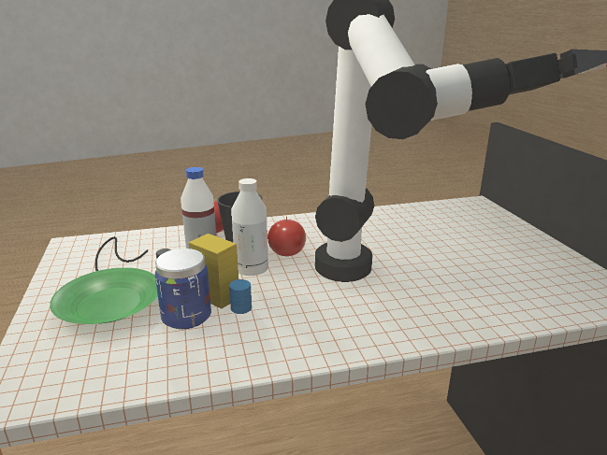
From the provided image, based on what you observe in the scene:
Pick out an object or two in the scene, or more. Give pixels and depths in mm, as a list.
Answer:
- bottle (197,206): 869 mm
- jar (182,288): 694 mm
- box (218,266): 745 mm

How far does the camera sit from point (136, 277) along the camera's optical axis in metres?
0.837

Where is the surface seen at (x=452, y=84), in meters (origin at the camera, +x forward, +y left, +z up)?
(0.580, -0.174, 0.168)

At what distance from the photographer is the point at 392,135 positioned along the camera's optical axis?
58.7cm

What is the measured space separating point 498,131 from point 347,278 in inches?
22.88

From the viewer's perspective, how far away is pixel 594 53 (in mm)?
579

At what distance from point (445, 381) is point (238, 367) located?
3.782 ft

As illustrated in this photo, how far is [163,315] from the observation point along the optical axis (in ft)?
2.376

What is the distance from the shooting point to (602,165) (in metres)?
0.883

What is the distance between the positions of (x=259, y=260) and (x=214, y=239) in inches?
4.53

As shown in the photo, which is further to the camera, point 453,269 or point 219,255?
point 453,269

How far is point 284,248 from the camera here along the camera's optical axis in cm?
90.8

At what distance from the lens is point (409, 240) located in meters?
1.007

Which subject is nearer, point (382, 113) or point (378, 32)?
point (382, 113)

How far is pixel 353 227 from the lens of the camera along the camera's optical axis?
31.86 inches

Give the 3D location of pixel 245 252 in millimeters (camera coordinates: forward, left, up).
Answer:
(855, 101, -44)

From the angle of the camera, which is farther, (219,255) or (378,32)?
(219,255)

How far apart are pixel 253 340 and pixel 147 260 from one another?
0.330m
